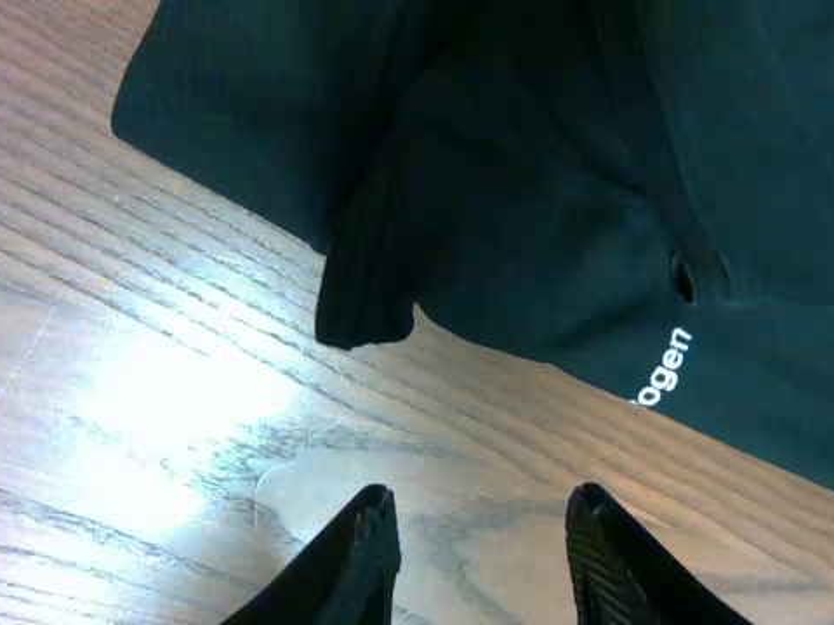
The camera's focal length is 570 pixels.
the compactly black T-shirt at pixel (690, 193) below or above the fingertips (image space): above
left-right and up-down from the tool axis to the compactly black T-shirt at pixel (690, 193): 7.5 centimetres right, 2.2 centimetres up
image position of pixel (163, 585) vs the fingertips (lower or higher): lower
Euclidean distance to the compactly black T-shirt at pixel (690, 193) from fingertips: 15.2 centimetres
